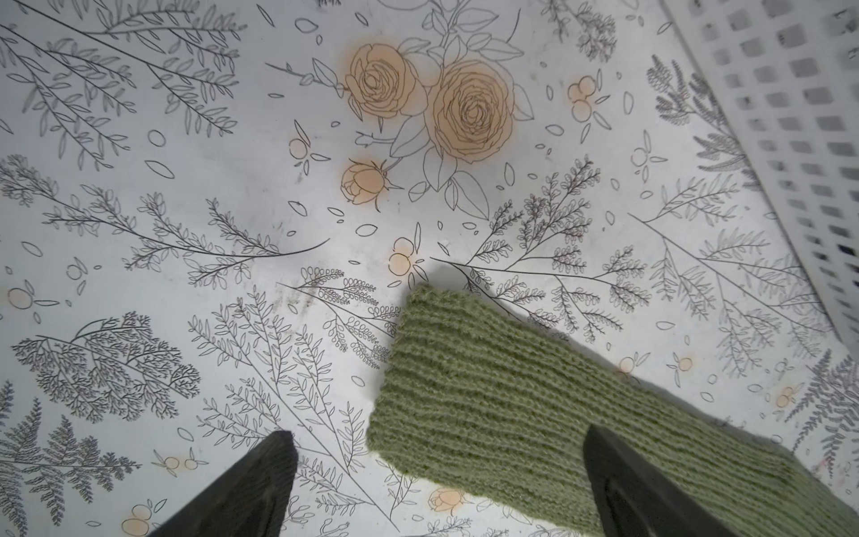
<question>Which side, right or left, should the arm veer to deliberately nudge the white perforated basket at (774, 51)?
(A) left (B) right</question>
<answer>B</answer>
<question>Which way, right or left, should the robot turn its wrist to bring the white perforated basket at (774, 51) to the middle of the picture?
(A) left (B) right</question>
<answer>B</answer>
